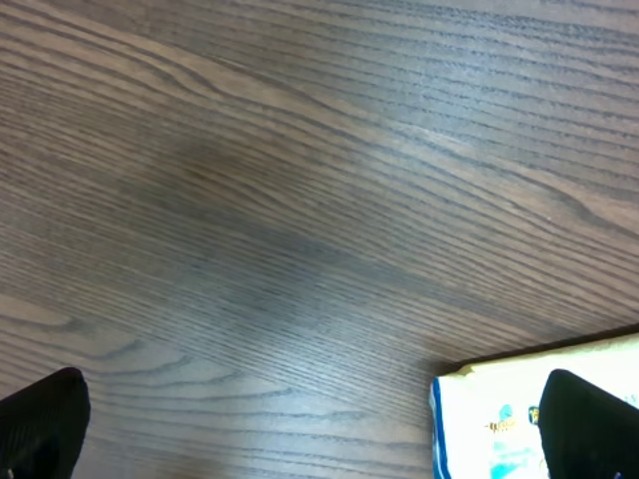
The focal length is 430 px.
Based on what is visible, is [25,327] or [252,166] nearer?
[252,166]

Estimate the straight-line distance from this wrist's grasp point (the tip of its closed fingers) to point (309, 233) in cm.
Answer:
14.2

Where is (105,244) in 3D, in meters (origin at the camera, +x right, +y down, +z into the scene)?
(-0.119, 0.003, 0.236)

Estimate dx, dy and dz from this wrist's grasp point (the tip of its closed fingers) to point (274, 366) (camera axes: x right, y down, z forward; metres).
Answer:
(-0.023, 0.041, 0.159)

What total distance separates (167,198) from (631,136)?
0.24 m

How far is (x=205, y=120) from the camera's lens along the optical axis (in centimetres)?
21.7

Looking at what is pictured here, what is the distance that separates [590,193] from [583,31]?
7.8 cm

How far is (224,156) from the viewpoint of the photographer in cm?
22.2

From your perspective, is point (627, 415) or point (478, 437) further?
point (478, 437)

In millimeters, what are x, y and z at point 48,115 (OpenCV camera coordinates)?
(-140, -64, 218)

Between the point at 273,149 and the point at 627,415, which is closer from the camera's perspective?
the point at 627,415

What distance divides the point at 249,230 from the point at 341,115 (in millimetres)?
77

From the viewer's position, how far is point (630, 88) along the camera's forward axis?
209 millimetres

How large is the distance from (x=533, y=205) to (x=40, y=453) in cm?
22.6

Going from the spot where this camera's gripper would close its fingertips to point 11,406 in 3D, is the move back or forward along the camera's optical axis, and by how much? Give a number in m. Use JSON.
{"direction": "back", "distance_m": 0.022}

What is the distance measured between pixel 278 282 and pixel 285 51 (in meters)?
0.12

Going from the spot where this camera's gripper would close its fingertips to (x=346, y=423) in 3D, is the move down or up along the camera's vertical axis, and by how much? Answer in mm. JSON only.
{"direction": "down", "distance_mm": 78}

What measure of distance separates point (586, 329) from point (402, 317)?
0.335 feet

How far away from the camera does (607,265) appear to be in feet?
0.76

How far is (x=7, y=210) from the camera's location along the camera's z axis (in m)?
0.23

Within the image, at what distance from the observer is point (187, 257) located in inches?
9.34

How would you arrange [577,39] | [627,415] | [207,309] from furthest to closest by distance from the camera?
[207,309]
[577,39]
[627,415]

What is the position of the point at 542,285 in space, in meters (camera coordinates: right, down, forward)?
(0.120, 0.025, 0.237)

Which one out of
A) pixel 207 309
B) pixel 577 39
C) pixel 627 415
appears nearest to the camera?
pixel 627 415

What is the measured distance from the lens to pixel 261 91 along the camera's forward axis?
0.700 feet

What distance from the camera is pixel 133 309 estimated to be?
0.25m

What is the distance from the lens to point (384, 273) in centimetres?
23.7
